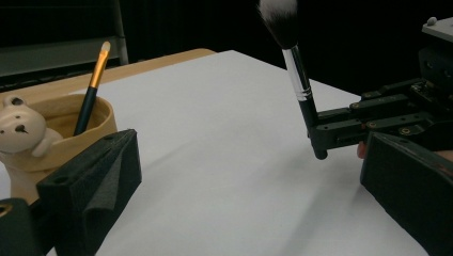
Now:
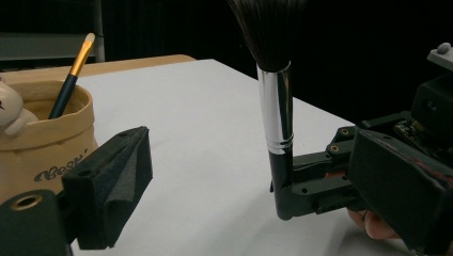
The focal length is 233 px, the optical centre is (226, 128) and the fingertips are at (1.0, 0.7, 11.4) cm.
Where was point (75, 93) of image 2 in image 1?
[97, 105]
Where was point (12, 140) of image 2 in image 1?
[40, 161]
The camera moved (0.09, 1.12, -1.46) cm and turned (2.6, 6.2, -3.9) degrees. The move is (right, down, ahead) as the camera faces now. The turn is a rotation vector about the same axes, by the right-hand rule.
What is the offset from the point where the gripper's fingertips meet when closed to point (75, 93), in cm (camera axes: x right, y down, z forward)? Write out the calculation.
In image 1: (97, 105)
Lens distortion: small
Corrected for the turn = (97, 105) rotated by (-2.6, -6.2, 3.9) degrees = (64, 104)
Parallax in x = 64 - 75 = -11 px
Pixels from centre = 64 - 226 = -162 px
Depth = (focal length × move right - pixels from centre × move ahead) / parallax = (233 × 0.09 - (-162) × (-1.46)) / (-11) = (20.97 - 236.52) / (-11) = -215.55 / (-11) = 19.6 cm
Right of the camera ≈ -12.9 cm
Down from the camera ≈ -3.0 cm
From the fingertips = (right, down, depth) - fingertips = (-12.9, -3.0, 19.6) - (1.0, 0.7, 11.4) = (-13.9, -3.7, 8.2) cm
Between the fingers? no
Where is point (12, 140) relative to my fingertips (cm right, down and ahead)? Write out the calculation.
In image 1: (40, 161)
Lens distortion: small
Corrected for the turn = (40, 161) rotated by (-2.6, -6.2, 3.9) degrees = (-9, 161)
Parallax in x = -9 - 12 = -21 px
Pixels from centre = -9 - 226 = -235 px
Depth = (focal length × move right - pixels from centre × move ahead) / parallax = (233 × 0.09 - (-235) × (-1.46)) / (-21) = (20.97 - 343.1) / (-21) = -322.13 / (-21) = 15.3 cm
Right of the camera ≈ -14.3 cm
Down from the camera ≈ 0.8 cm
From the fingertips = (right, down, depth) - fingertips = (-14.3, 0.8, 15.3) - (1.0, 0.7, 11.4) = (-15.3, 0.1, 3.9) cm
Between the fingers? no
